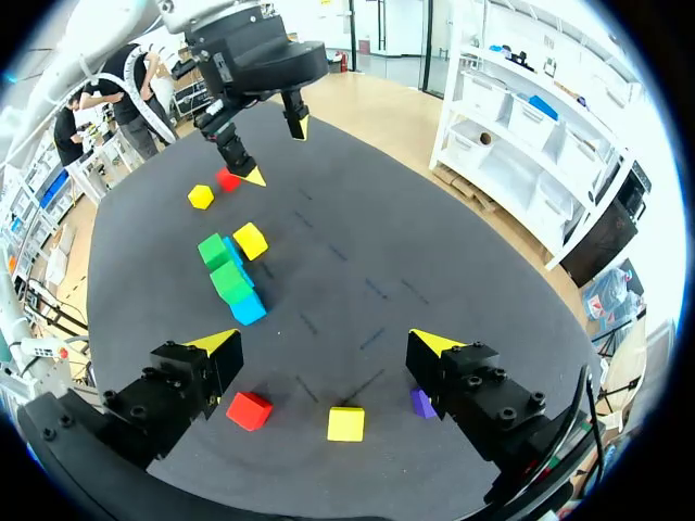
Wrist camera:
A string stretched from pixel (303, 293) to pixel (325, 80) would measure 3.57 m.
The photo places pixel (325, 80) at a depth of 2.70 m.
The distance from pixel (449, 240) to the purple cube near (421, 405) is 0.22 m.
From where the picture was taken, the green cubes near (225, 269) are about 0.22 m away.
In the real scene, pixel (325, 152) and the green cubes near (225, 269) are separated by 0.30 m, point to point.
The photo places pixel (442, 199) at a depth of 0.33 m.
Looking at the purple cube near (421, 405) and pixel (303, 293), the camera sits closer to the purple cube near (421, 405).
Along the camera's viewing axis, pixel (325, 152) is 0.41 m out.
